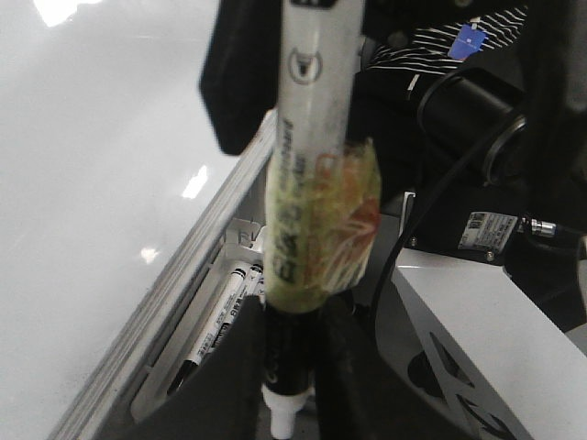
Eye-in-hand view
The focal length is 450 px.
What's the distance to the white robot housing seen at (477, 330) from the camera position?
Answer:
It's 40.4 cm away.
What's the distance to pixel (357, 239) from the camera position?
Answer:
It's 10.3 cm away.
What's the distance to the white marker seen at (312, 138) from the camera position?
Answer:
It's 8.7 cm away.
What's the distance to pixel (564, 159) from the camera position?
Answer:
It's 9.6 cm away.
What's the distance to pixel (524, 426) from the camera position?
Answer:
It's 37.1 cm away.
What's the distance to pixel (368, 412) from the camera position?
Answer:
It's 6.7 cm away.
